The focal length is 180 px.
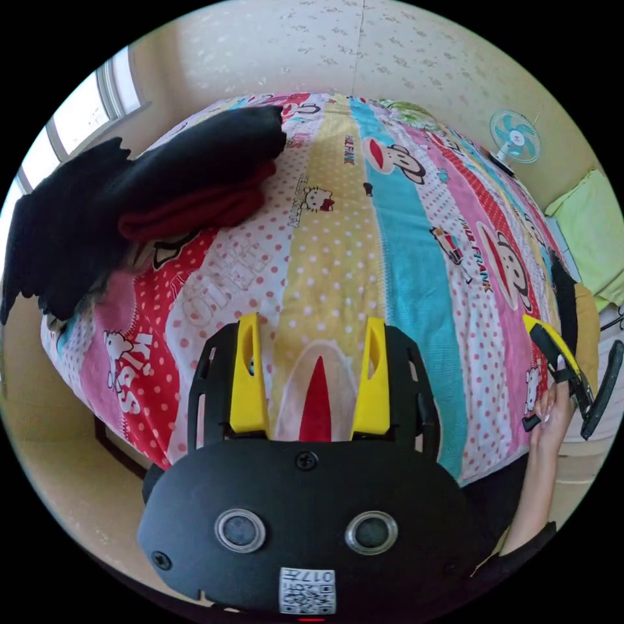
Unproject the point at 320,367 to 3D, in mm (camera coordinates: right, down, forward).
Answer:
(5, 44, 163)

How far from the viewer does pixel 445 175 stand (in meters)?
0.317

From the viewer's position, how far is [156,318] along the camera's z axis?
165 millimetres

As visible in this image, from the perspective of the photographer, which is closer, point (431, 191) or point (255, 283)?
point (255, 283)

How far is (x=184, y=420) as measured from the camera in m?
0.132

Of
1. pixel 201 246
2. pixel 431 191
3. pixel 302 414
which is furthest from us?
pixel 431 191

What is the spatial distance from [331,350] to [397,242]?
17.2 cm

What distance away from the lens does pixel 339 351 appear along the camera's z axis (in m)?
0.169

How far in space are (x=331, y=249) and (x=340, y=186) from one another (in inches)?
5.62

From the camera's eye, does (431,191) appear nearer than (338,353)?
No

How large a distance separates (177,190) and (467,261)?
43.1cm

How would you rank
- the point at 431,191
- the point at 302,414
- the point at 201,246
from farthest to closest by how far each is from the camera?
the point at 431,191 > the point at 201,246 > the point at 302,414

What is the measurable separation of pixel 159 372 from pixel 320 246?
0.228 m

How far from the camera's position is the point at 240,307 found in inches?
7.00

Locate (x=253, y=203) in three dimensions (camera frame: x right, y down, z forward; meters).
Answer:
(-0.080, -0.150, 0.205)

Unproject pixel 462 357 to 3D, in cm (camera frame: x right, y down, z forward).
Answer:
(18.2, 4.8, 18.1)

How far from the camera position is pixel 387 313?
18.7cm

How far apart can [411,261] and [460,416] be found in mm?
200

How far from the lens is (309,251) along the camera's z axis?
20.5 centimetres

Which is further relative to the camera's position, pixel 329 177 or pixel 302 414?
pixel 329 177

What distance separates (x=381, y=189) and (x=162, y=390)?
42.3cm

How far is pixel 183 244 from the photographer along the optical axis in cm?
20.4

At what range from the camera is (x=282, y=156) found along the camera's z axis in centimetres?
27.5
